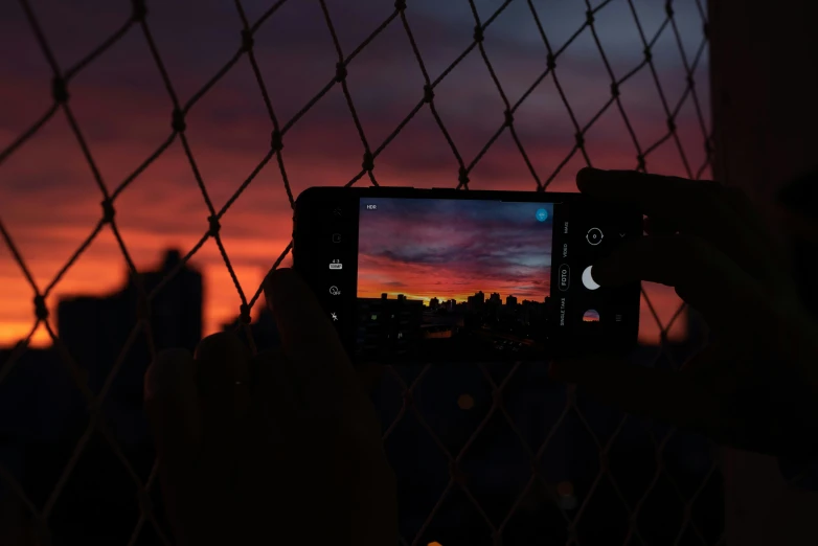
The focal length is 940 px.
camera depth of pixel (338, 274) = 411 mm
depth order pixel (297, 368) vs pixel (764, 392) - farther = Pixel (764, 392)
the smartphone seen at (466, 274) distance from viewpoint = 437 mm
